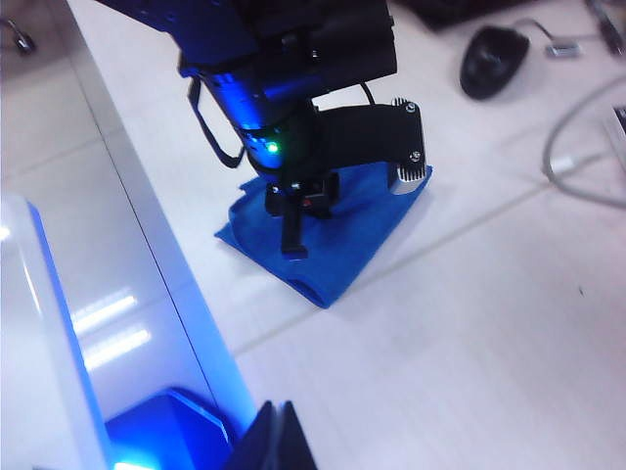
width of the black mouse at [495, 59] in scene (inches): 2
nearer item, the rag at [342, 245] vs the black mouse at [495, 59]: rag
